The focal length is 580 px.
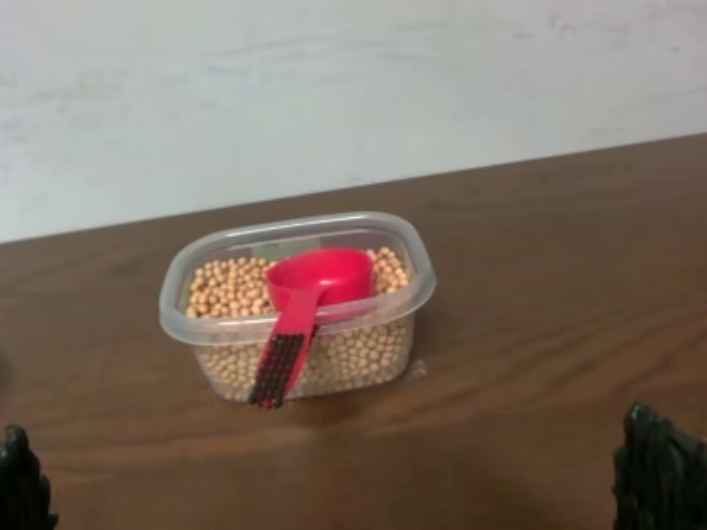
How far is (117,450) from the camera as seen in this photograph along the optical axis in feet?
1.078

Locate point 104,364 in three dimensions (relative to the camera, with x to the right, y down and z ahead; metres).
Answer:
(-0.176, 0.070, 0.399)

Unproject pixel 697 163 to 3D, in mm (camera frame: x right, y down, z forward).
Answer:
(340, -100, 597)

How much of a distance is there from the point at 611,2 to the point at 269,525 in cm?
57.6

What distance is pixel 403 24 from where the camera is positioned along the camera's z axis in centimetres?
56.0

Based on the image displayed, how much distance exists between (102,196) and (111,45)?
15.0 centimetres

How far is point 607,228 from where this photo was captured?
0.501m

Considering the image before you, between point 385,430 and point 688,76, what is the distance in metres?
0.547

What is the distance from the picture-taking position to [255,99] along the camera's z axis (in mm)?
567

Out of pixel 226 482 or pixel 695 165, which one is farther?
pixel 695 165

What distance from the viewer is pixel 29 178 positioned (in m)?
0.564

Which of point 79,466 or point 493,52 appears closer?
point 79,466

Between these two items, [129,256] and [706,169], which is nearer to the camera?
[129,256]

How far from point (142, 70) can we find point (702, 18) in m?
0.563

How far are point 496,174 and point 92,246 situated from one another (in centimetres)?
42.3

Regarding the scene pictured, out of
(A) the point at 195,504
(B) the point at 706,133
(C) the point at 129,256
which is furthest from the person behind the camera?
(B) the point at 706,133

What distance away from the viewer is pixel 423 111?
0.604 m

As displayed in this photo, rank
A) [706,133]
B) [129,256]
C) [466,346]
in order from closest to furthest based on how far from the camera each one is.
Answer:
1. [466,346]
2. [129,256]
3. [706,133]

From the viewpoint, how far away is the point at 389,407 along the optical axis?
34.0 cm

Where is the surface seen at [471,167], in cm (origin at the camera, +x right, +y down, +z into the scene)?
(12.7, -10.6, 64.4)

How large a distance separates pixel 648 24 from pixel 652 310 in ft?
1.176

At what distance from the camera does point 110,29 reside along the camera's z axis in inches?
20.22

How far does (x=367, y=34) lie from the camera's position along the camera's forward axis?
559mm
